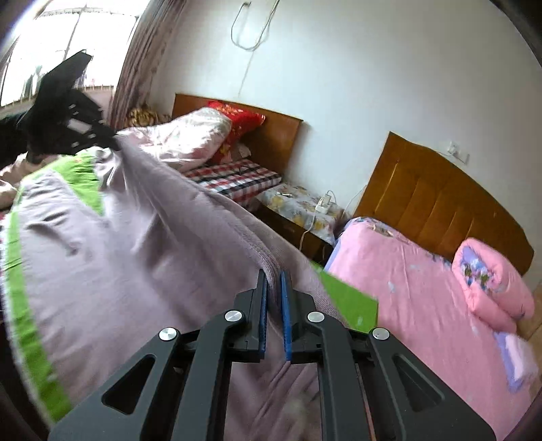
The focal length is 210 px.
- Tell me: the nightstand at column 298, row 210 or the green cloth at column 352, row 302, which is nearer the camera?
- That's the green cloth.
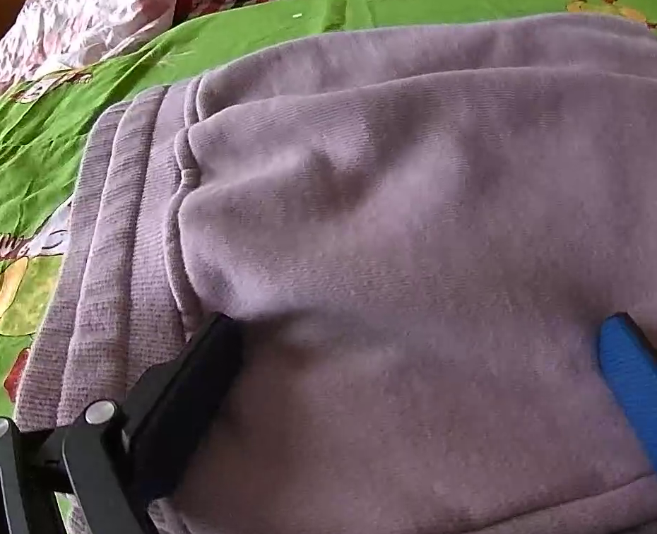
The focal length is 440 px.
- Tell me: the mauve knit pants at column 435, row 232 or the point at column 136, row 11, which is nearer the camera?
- That's the mauve knit pants at column 435, row 232.
